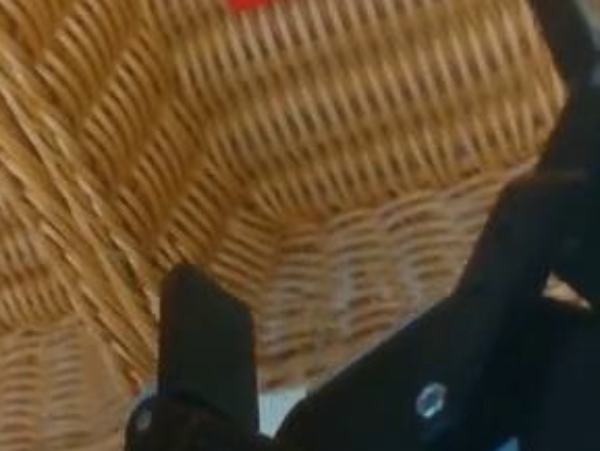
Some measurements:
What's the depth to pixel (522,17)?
38.3 centimetres.
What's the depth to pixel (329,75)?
40.3 centimetres.
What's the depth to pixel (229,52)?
40.4 centimetres.
